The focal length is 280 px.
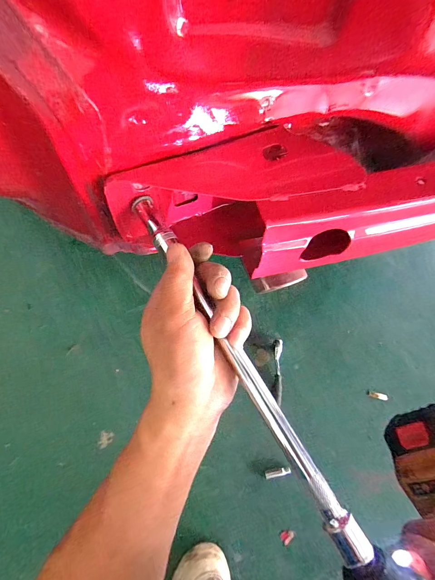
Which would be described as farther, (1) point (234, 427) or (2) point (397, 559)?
(1) point (234, 427)

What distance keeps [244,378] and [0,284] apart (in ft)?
2.462

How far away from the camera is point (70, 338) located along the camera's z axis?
0.636 m

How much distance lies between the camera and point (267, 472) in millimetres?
546

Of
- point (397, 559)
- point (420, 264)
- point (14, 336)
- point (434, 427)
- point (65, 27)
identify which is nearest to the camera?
point (65, 27)

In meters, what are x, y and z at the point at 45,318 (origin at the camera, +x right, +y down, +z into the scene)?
(-0.403, 0.066, 0.654)

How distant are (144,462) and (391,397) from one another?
625 mm

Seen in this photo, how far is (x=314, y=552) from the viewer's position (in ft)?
1.603

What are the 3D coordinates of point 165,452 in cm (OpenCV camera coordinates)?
(-3.6, 11.3, 19.4)

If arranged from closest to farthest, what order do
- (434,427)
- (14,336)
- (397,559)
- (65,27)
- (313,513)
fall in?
(65,27) < (397,559) < (434,427) < (313,513) < (14,336)

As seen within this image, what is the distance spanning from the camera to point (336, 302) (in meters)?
0.730

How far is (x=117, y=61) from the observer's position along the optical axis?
171 mm

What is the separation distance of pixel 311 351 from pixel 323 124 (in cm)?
50.9

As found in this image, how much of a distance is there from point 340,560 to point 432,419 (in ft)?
1.213

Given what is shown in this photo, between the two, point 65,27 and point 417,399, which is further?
point 417,399

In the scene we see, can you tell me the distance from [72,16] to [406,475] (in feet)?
1.453

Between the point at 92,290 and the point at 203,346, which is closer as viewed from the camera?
the point at 203,346

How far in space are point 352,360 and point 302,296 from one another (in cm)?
19.1

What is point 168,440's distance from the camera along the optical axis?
0.635 ft

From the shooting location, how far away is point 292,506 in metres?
0.520

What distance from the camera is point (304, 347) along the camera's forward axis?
2.199 feet

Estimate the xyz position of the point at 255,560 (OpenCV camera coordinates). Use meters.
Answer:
(0.068, 0.481, 0.496)

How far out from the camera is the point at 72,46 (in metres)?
0.159
